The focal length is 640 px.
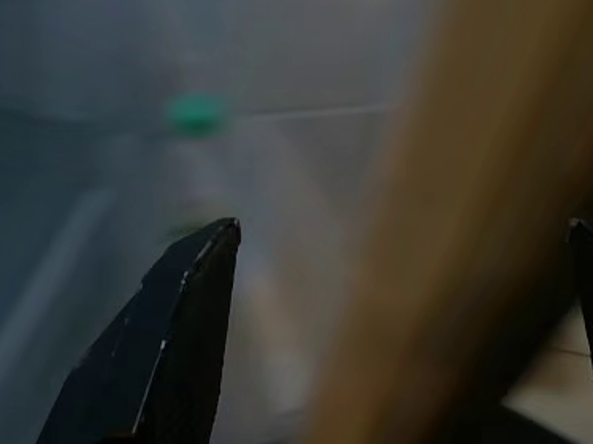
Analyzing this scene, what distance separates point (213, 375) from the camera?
0.092 meters

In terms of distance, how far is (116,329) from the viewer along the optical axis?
0.266 ft

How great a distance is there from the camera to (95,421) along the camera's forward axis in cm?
6.8

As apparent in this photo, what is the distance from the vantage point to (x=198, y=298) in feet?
0.286

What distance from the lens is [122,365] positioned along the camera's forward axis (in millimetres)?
74

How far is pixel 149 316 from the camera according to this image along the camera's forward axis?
3.15 inches

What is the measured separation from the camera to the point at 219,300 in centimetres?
9.6
